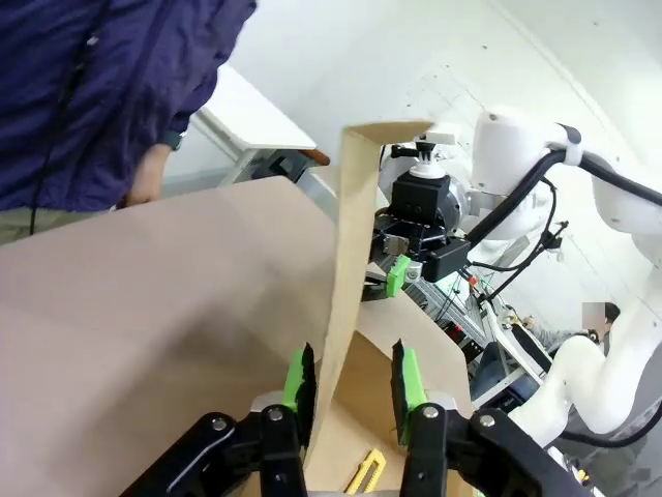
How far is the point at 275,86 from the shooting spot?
245.4 centimetres

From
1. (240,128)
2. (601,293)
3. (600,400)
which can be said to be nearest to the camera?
(600,400)

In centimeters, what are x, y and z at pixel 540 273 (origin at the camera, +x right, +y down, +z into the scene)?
(191.8, 18.1, 307.4)

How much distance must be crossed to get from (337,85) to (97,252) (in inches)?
120.46

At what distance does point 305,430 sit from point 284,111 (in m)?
3.09

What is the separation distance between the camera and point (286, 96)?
271.6cm

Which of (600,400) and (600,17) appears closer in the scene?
(600,400)

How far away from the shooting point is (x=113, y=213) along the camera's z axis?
0.36m

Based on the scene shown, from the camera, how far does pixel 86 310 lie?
0.853 ft

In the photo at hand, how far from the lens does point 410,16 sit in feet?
8.81

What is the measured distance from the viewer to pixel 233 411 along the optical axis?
0.981 ft

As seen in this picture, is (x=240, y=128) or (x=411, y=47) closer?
(x=240, y=128)

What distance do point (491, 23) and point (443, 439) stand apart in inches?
135.62

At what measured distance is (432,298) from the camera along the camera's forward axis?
1.74m

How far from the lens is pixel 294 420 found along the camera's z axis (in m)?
0.12

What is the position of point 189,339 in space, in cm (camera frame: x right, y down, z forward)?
(-13.0, 7.8, 32.5)

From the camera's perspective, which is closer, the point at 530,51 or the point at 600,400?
the point at 600,400

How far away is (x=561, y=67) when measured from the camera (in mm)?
2506

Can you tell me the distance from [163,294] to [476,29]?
3289 millimetres

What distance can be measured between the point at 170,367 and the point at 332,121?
10.077 feet

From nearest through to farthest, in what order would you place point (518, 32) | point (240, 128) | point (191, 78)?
point (191, 78) → point (240, 128) → point (518, 32)

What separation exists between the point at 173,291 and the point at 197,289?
0.03 meters

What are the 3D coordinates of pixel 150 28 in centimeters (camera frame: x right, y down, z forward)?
(-15.1, -18.9, 24.9)
